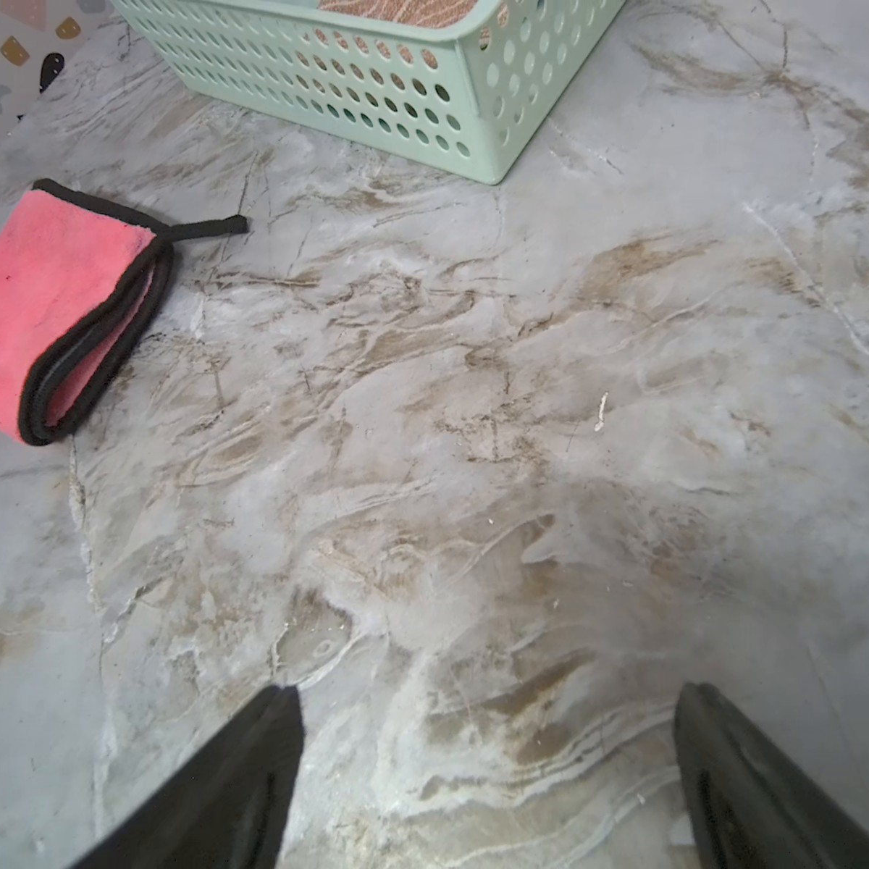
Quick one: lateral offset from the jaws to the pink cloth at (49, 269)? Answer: 29.4 cm left or so.
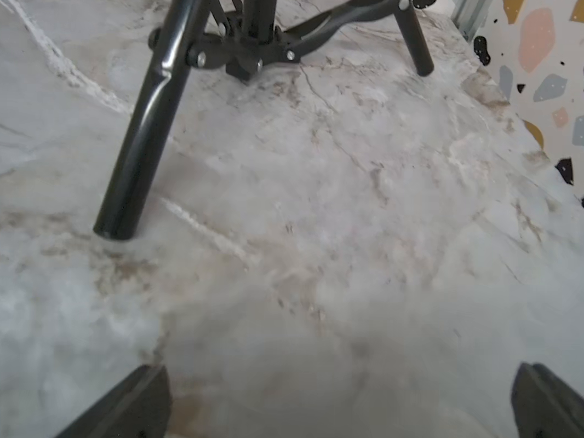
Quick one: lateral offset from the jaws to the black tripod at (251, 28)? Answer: 6.5 cm left or so.
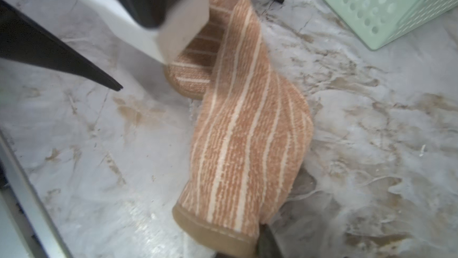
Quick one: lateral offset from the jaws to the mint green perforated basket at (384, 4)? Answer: 15.8 cm right or so.
